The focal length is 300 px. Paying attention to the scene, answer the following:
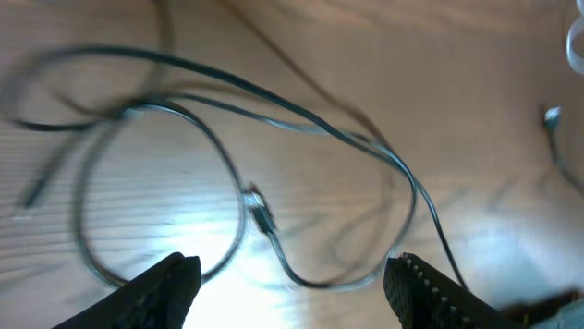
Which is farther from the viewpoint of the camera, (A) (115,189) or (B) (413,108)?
(B) (413,108)

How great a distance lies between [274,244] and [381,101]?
17.5 centimetres

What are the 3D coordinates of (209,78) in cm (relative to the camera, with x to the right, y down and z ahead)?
(-6.6, -6.9, 24.0)

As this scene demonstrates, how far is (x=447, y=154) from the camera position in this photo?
343 mm

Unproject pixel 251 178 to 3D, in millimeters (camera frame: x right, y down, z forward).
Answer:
(-35, 13, 265)

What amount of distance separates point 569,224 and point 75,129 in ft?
2.096

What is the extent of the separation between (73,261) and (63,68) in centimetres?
14.0

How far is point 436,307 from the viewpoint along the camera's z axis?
0.071 metres

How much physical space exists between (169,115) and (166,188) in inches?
2.29

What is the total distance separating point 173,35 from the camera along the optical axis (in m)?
0.227

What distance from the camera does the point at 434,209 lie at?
348 millimetres

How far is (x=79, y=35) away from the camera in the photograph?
0.678 ft

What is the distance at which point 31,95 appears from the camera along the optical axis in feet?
0.662

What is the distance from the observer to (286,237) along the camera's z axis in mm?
285

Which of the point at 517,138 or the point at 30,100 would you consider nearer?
the point at 30,100

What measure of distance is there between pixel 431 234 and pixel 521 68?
0.234 metres

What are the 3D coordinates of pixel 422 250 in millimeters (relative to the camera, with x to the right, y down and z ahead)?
(154, 102, 351)

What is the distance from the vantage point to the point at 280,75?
0.854 ft

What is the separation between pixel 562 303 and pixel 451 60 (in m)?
0.456

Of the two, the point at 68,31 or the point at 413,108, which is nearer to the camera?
the point at 68,31

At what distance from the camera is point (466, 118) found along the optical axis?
1.134 feet

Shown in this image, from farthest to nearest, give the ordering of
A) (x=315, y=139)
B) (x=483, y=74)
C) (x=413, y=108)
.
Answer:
(x=483, y=74), (x=413, y=108), (x=315, y=139)

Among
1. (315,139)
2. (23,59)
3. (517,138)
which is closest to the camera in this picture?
(23,59)
